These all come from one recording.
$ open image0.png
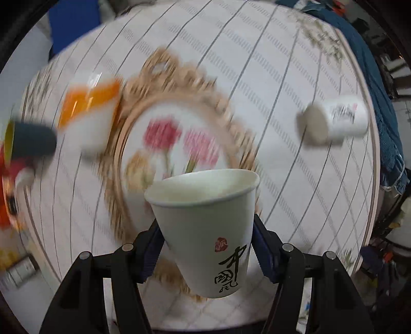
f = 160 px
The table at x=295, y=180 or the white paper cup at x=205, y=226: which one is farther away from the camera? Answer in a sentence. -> That would be the table.
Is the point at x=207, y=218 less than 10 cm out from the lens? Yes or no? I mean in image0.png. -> Yes.
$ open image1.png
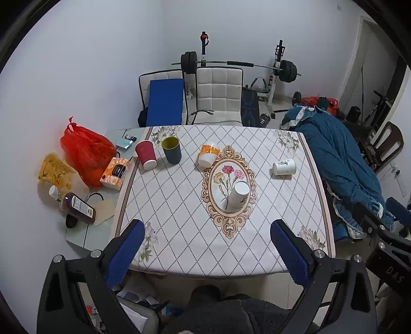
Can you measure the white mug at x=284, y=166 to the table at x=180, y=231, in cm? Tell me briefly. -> Around 48.3 cm.
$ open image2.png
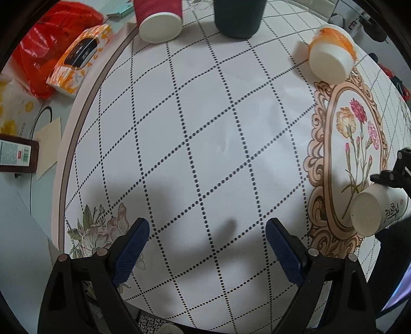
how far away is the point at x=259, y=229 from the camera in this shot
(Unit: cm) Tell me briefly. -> 23.2 cm.
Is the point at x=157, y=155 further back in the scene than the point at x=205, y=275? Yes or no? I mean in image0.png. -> Yes.
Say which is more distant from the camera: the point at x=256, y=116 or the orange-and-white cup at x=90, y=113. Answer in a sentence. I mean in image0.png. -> The point at x=256, y=116 is the farther one.
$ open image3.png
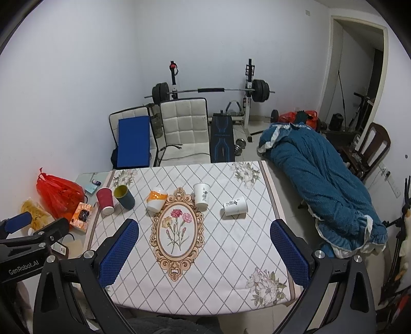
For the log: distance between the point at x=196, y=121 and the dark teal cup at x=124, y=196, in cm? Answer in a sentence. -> My estimate is 96.7 cm.
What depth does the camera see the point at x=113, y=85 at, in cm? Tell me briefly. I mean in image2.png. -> Looks like 25.7 cm.
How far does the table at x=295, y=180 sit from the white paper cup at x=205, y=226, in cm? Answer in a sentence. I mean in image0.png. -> My estimate is 17.8 cm.
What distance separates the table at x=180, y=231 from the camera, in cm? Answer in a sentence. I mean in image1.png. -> I'd say 51.9 cm.
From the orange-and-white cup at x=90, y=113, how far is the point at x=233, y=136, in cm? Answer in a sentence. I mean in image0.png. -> I'd say 17.9 cm.
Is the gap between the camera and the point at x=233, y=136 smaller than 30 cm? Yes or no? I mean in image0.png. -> Yes.
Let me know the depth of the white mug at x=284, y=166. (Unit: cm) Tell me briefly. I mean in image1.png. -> Roughly 59.9 cm from the viewpoint.
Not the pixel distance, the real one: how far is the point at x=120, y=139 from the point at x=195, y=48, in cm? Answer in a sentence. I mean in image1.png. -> They're about 190.1 cm apart.
